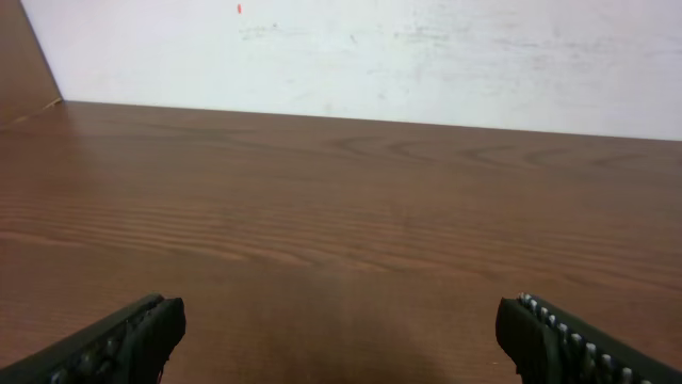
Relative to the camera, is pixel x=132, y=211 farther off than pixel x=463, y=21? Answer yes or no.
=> no
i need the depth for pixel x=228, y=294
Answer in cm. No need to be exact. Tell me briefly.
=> Estimated at 29 cm.
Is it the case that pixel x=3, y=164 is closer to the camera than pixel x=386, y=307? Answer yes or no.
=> no
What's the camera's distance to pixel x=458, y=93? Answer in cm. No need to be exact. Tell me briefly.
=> 58 cm from the camera.
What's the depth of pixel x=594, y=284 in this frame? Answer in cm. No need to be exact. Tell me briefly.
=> Estimated at 32 cm.
